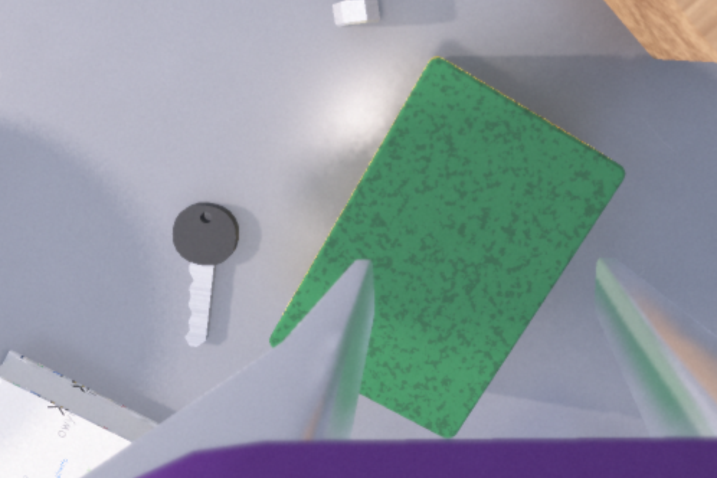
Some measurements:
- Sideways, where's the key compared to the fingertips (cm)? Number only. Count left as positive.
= +9.3
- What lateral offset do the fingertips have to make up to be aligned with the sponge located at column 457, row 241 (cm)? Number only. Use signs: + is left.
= +0.6
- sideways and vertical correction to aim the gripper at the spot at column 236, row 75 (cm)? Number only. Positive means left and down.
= (+7.9, -4.1)
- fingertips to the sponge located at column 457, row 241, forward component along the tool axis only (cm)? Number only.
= 3.5
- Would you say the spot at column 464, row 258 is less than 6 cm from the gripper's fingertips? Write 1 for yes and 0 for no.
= 1
